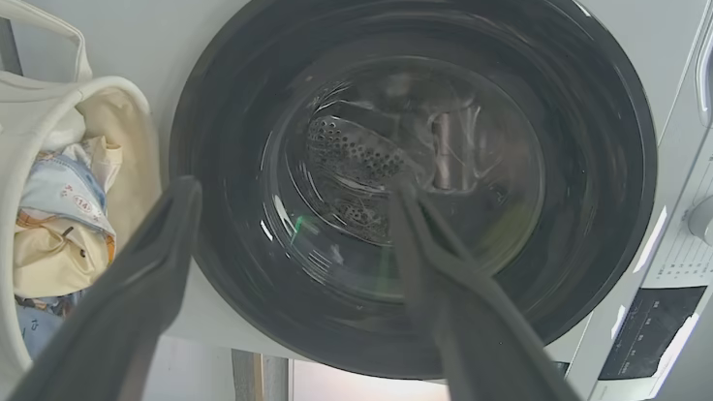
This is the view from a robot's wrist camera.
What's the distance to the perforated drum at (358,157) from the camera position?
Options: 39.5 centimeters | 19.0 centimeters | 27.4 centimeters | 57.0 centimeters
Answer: 57.0 centimeters
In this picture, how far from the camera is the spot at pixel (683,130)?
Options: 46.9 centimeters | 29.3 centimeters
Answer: 46.9 centimeters
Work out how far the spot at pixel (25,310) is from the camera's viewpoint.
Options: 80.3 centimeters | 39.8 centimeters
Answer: 39.8 centimeters
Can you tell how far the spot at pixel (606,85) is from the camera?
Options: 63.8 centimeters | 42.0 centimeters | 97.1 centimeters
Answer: 42.0 centimeters
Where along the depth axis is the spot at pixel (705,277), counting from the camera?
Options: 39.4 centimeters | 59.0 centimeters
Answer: 59.0 centimeters
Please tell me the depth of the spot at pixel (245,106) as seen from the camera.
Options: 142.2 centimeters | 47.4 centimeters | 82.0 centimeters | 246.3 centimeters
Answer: 47.4 centimeters
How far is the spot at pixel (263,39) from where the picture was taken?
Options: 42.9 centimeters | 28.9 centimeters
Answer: 42.9 centimeters
